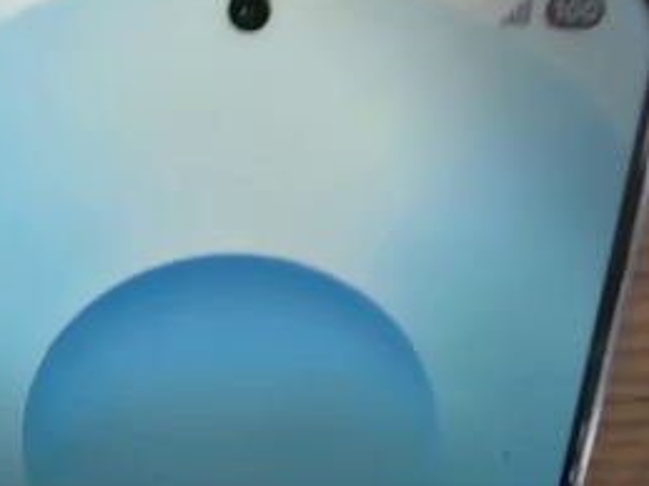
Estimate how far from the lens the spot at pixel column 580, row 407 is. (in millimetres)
84 millimetres
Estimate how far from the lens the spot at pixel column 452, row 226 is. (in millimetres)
76 millimetres
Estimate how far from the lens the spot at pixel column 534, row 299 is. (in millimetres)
79 millimetres
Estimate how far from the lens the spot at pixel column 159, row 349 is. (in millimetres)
74 millimetres
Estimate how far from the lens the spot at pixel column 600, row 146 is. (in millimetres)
76 millimetres
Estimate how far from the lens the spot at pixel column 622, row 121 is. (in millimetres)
76 millimetres
